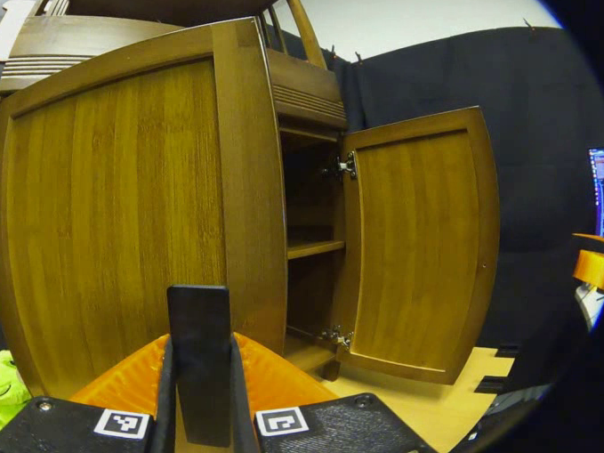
What's the distance from my viewpoint to the spot at (332, 352)? Roughly is fine. Don't use digits. twenty-three inches
what is distance between the spot at (436, 176) and the spot at (302, 198)
Roughly is fine. Don't use digits. twelve inches
the depth at the spot at (324, 92)? Roughly is fine. Don't use digits. eighteen inches
What's the distance from my viewpoint to the spot at (381, 43)? Roughly is fine. Don't use digits. forty-four inches
The spot at (302, 198) vs the spot at (166, 367), which is nearer the lens? the spot at (166, 367)
The spot at (436, 176) further away than the spot at (84, 105)? yes
